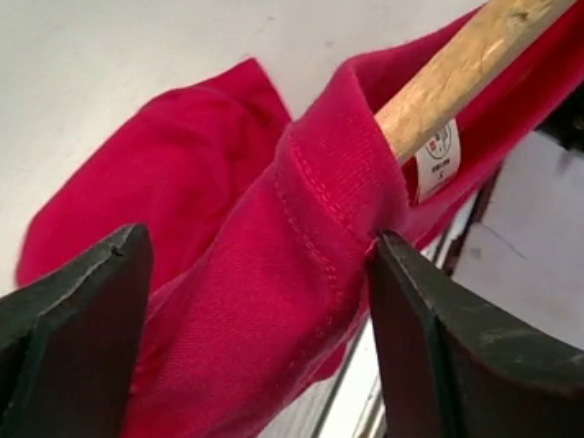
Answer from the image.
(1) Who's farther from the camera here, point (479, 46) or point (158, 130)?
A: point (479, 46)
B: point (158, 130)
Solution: B
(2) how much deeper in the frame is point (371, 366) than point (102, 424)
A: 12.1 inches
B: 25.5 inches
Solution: A
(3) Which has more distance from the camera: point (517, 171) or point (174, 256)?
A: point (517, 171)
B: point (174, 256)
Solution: A
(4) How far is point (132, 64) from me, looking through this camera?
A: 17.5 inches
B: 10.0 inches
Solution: A
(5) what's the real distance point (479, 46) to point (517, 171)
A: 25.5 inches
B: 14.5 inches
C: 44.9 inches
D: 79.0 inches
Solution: B
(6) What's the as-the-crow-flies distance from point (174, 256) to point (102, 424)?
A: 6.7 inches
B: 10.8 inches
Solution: B
